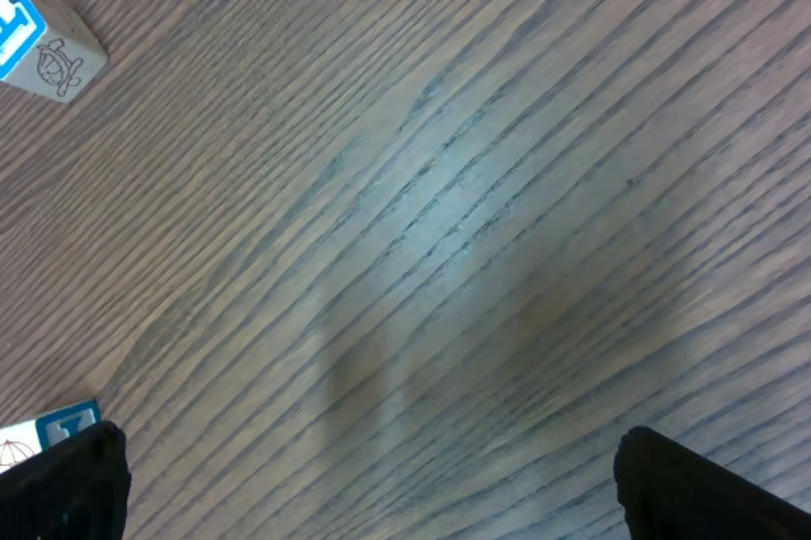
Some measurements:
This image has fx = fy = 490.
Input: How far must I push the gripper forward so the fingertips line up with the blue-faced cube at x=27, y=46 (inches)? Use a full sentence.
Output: The approach depth from the fingertips to the blue-faced cube at x=27, y=46 is about 5.3 inches.
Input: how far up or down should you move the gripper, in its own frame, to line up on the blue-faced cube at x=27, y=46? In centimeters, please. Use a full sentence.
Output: The up/down offset of the blue-faced cube at x=27, y=46 from the tool axis, in the gripper's own frame, is 7.2 centimeters up.
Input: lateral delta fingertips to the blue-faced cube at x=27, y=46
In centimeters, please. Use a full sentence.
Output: To be in line with the blue-faced cube at x=27, y=46, the fingertips should slide 13.9 centimeters left.
